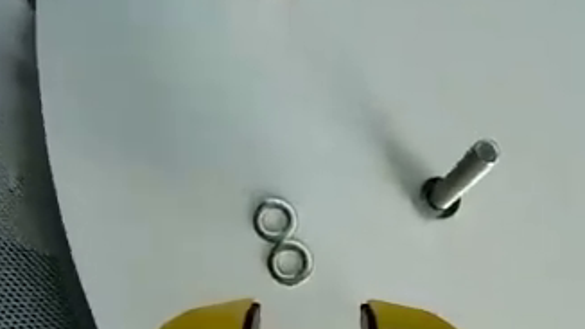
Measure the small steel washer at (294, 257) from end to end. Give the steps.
True size ≈ 1.9 cm
Edge pixels: (274, 278), (306, 246)
Size in the image = √((306 − 274)² + (278 − 246)²) = 45 px
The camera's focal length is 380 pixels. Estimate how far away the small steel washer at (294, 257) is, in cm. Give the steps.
Depth = focal length × true size ÷ size in the image = 380 × 1.9 ÷ 45 = 16.0 cm
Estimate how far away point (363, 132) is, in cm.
17.7
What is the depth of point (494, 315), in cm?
13.7
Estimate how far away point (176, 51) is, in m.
0.207
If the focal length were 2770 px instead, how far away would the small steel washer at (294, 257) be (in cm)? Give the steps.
Depth = focal length × true size ÷ size in the image = 2770 × 1.9 ÷ 45 = 117.0 cm
